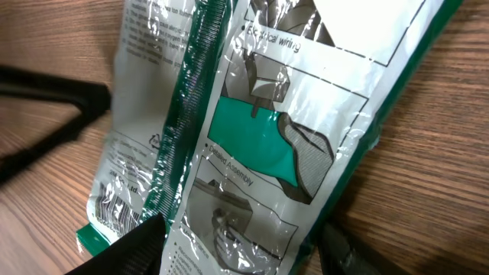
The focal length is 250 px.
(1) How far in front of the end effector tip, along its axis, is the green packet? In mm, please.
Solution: 9 mm
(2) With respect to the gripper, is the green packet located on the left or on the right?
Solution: right
